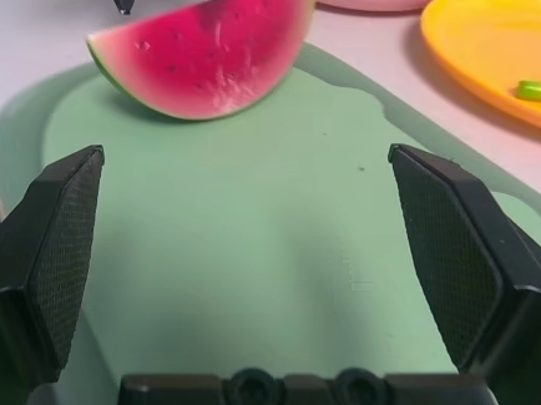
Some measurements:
Q1. For my lab report, what is the width of the watermelon in cm?
A1. Approximately 5.9 cm

Q2. Say the depth of the watermelon. Report lengths in cm.
A2. Approximately 23.5 cm

